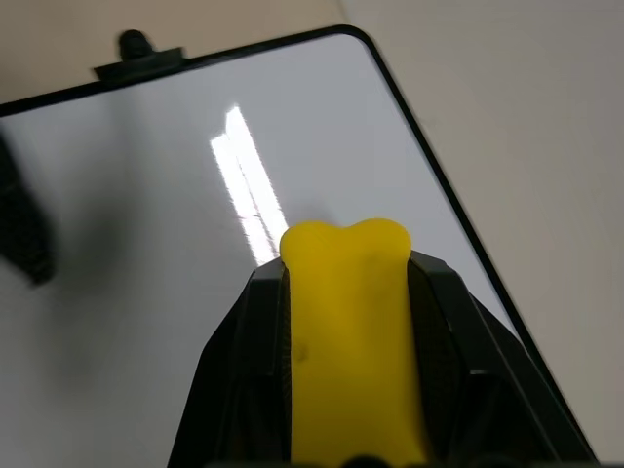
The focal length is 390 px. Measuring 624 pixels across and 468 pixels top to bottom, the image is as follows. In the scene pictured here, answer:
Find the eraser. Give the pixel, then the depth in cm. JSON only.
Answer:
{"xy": [353, 332], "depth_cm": 8.4}

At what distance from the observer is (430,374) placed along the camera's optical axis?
73 mm

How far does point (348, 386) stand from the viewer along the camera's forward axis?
7.8 centimetres

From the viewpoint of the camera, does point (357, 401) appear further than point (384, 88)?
No

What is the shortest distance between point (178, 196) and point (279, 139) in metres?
0.039

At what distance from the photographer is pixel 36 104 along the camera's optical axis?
119 millimetres

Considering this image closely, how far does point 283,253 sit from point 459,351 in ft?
0.148

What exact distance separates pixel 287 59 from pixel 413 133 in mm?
54

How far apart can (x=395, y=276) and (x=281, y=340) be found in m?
0.035

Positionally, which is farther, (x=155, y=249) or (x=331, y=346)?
(x=155, y=249)

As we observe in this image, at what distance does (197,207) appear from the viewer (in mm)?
120

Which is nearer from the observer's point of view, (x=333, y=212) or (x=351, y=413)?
(x=351, y=413)

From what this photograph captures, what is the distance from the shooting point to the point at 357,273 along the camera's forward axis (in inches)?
3.57

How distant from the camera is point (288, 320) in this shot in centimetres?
7.9

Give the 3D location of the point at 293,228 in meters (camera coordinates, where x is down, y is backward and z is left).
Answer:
(-0.001, -0.095, 0.003)

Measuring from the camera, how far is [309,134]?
134mm

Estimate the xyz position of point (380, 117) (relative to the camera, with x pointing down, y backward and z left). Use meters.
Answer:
(-0.043, -0.141, -0.027)

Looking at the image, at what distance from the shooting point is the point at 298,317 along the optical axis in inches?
3.36
